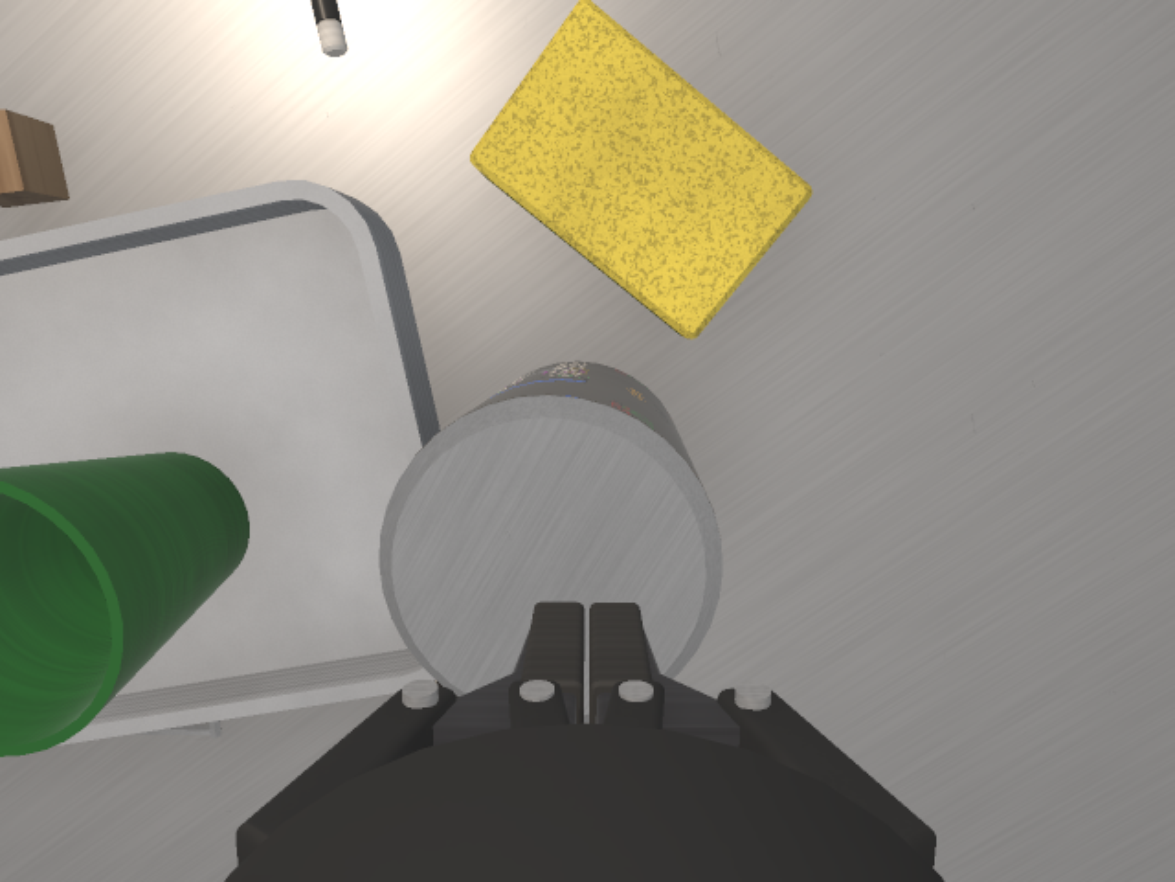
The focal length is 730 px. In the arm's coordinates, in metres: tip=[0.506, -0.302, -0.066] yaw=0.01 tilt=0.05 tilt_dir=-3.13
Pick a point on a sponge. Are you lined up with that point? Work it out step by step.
Sponge: pixel (639, 171)
Where the gripper would land: (592, 603)
Gap right in the image ≈ 0.011 m
Gap up in the image ≈ 0.102 m
Image right, in the arm's axes = (cos(yaw), sin(yaw)) = (cos(0.01), sin(0.01)) = (1.000, 0.010)
Image up, in the arm's axes = (-sin(yaw), cos(yaw)) = (-0.010, 1.000)
Move = gap right · image right + gap up · image up = 0.011 · (1.000, 0.010) + 0.102 · (-0.010, 1.000) = (0.010, 0.102) m
New position = tip + move = (0.506, -0.302) + (0.010, 0.102) = (0.516, -0.200) m
Distance to move = √(0.010² + 0.102²) = 0.102 m
Lined up (within 0.02 m)? 0.102 ≥ 0.02, so no
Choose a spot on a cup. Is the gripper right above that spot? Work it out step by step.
Cup: pixel (140, 563)
Where the gripper would land: (592, 603)
Gap right in the image ≈ -0.122 m
Gap up in the image ≈ -0.006 m (measured in the arm's xy plane; from this camera angle, the point appears above the landing spot)
Image right, in the arm's axes = (cos(yaw), sin(yaw)) = (cos(0.01), sin(0.01)) = (1.000, 0.010)
Image up, in the arm's axes = (-sin(yaw), cos(yaw)) = (-0.010, 1.000)
Move = gap right · image right + gap up · image up = -0.122 · (1.000, 0.010) + (-0.006) · (-0.010, 1.000) = (-0.122, -0.007) m
New position = tip + move = (0.506, -0.302) + (-0.122, -0.007) = (0.384, -0.309) m
Distance to move = √((-0.122)² + (-0.007)²) = 0.122 m
Lined up (within 0.02 m)? 0.122 ≥ 0.02, so no
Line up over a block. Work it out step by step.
Block: pixel (30, 162)
Where the gripper would land: (592, 603)
Gap right in the image ≈ -0.187 m
Gap up in the image ≈ 0.108 m
Image right, in the arm's axes = (cos(yaw), sin(yaw)) = (cos(0.01), sin(0.01)) = (1.000, 0.010)
Image up, in the arm's axes = (-sin(yaw), cos(yaw)) = (-0.010, 1.000)
Move = gap right · image right + gap up · image up = -0.187 · (1.000, 0.010) + 0.108 · (-0.010, 1.000) = (-0.188, 0.106) m
New position = tip + move = (0.506, -0.302) + (-0.188, 0.106) = (0.318, -0.196) m
Distance to move = √((-0.188)² + 0.106²) = 0.216 m
Lined up before the move (within 0.02 m)? 0.216 ≥ 0.02, so no
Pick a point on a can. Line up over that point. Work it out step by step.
Can: pixel (549, 526)
Where the gripper would land: (592, 603)
Gap right in the image ≈ -0.009 m
Gap up in the image ≈ 0.017 m
Image right, in the arm's axes = (cos(yaw), sin(yaw)) = (cos(0.01), sin(0.01)) = (1.000, 0.010)
Image up, in the arm's axes = (-sin(yaw), cos(yaw)) = (-0.010, 1.000)
Move = gap right · image right + gap up · image up = -0.009 · (1.000, 0.010) + 0.017 · (-0.010, 1.000) = (-0.009, 0.017) m
New position = tip + move = (0.506, -0.302) + (-0.009, 0.017) = (0.497, -0.285) m
Distance to move = √((-0.009)² + 0.017²) = 0.019 m
Lined up before the move (within 0.02 m)? 0.019 < 0.02, so yes
